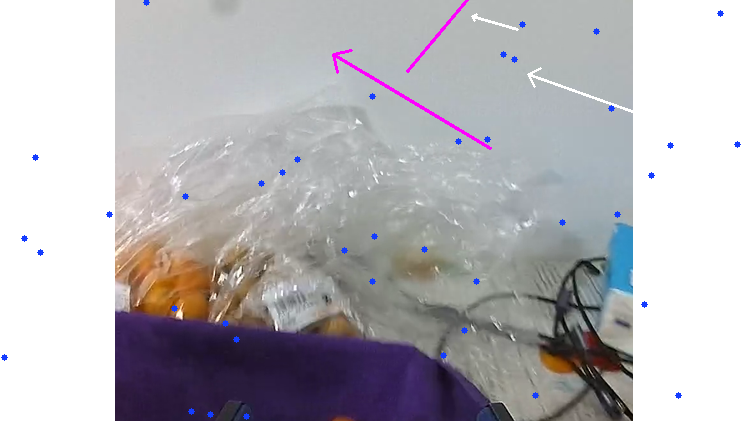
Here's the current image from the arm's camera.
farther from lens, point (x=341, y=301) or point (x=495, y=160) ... Point (x=495, y=160)
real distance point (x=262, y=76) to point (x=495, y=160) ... 22.7 cm
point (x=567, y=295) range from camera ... 32.7 cm
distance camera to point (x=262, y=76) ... 33.1 cm
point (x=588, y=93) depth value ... 34.0 cm
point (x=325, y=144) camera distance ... 33.4 cm
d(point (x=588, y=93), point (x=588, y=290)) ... 19.7 cm
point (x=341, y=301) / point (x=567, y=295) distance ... 20.9 cm
